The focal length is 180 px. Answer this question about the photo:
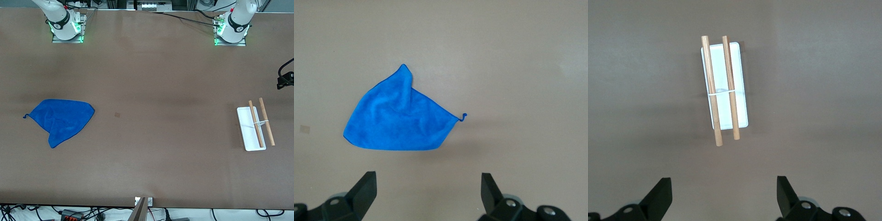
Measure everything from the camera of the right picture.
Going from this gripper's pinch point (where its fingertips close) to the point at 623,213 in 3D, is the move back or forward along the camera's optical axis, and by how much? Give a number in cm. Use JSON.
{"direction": "back", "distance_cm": 6.4}

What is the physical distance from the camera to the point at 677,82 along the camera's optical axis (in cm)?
50.7

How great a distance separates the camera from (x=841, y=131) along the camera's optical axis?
20.74 inches

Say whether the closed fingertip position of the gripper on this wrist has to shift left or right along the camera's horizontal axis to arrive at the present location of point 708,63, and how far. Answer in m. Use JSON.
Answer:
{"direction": "left", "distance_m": 0.048}

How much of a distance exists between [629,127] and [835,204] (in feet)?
2.283

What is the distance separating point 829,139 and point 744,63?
0.336m

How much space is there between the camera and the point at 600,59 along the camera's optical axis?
498 millimetres

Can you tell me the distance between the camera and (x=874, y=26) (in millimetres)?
470

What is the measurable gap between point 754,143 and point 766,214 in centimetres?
25.4

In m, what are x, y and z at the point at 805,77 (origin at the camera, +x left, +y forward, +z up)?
(-0.195, 0.499, 0.097)

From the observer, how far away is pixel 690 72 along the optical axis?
0.502 m

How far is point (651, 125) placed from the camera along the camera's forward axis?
53.3cm

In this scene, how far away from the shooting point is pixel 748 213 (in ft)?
1.924

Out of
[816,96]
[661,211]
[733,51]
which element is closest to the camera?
[661,211]

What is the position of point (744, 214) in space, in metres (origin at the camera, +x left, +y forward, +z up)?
(-0.028, 0.587, -0.339)

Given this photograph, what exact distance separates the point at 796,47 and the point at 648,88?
432 mm

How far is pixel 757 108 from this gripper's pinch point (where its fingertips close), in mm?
368

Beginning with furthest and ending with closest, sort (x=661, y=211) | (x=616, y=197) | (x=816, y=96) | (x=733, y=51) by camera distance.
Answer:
(x=616, y=197)
(x=816, y=96)
(x=733, y=51)
(x=661, y=211)

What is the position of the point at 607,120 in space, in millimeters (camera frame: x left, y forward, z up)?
(387, 532, -25)

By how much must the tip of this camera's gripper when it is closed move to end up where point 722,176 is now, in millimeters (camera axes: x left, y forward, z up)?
(34, 397, -138)

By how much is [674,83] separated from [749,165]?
0.331 metres

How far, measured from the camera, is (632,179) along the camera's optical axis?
0.568 metres

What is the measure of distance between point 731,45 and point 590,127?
490 mm

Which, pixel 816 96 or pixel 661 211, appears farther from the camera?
pixel 816 96

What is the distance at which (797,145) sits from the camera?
1.762 ft

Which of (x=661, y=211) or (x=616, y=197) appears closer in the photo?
(x=661, y=211)

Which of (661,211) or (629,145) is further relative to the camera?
(629,145)
